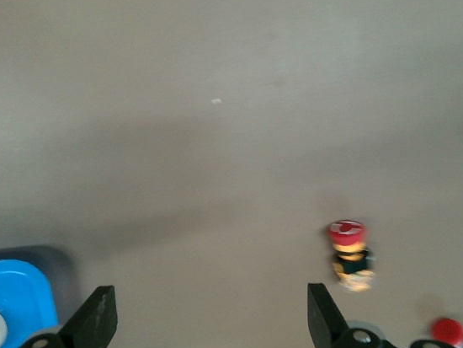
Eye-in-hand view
From the end effector fingertips to the red-capped button it is 25.0 cm.
